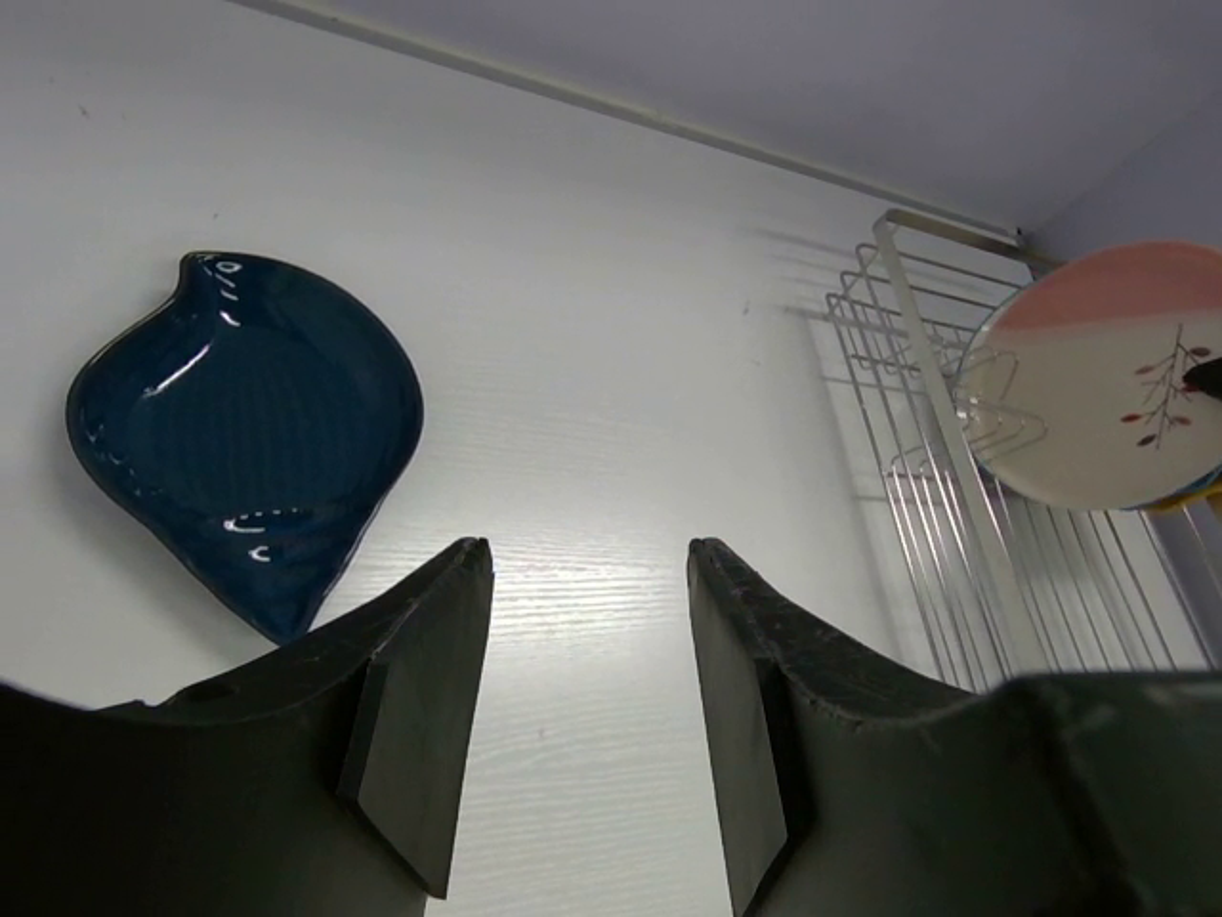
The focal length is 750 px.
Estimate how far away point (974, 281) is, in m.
0.81
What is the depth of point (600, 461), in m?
0.48
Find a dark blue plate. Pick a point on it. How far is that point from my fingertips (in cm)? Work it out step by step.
Where the fingertips would meet: pixel (587, 550), depth ≈ 14.9 cm
Dark blue plate: pixel (249, 421), depth ≈ 37.2 cm
Ahead = object depth - fingertip depth = 37.2 - 14.9 = 22.3 cm
Right of the fingertips ≈ -17.8 cm
Down from the fingertips ≈ -4.0 cm
Distance = √(ahead² + right² + down²) = √(22.3² + (-17.8)² + (-4.0)²) = 28.8 cm
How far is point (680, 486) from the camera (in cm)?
49.8
